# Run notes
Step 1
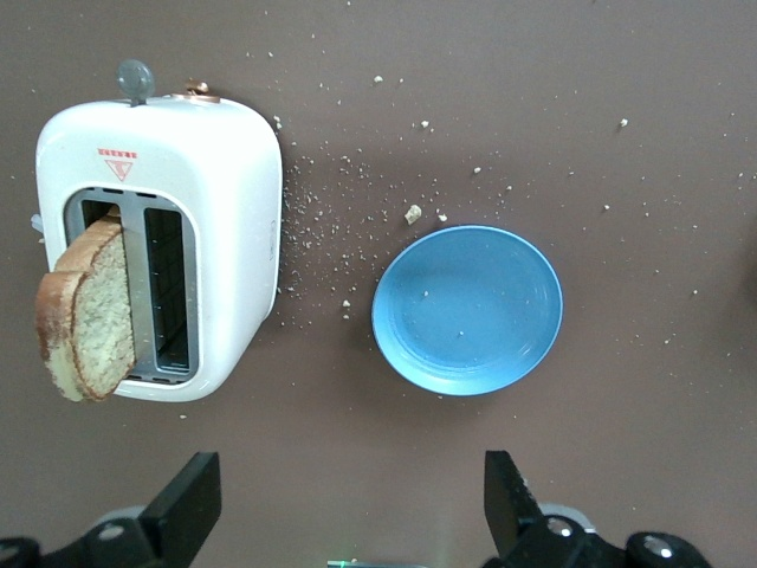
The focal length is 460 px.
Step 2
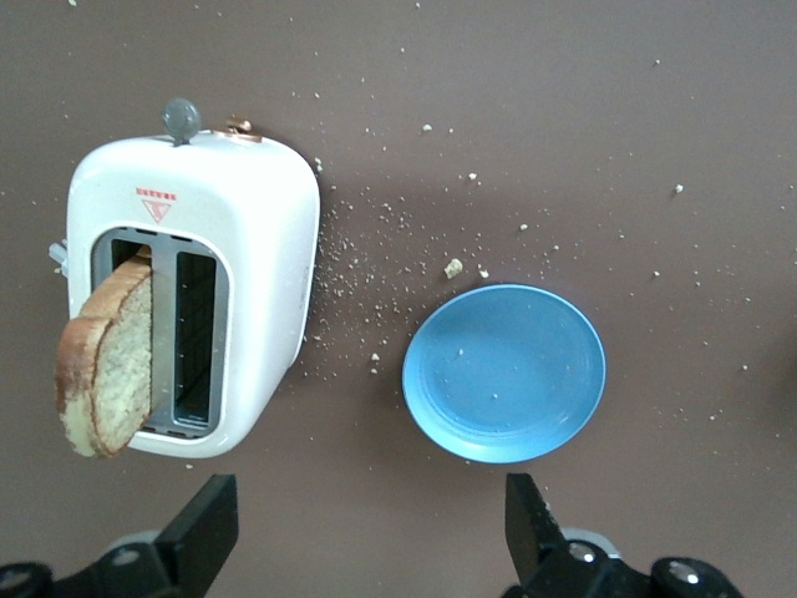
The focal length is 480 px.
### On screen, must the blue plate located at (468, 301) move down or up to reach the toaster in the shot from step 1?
up

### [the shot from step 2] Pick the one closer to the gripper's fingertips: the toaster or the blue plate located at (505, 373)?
the toaster

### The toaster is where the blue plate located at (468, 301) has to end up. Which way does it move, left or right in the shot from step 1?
left

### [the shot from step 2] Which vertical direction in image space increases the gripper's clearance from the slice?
down

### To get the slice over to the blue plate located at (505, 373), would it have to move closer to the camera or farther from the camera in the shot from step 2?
farther

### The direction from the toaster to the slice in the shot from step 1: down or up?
down

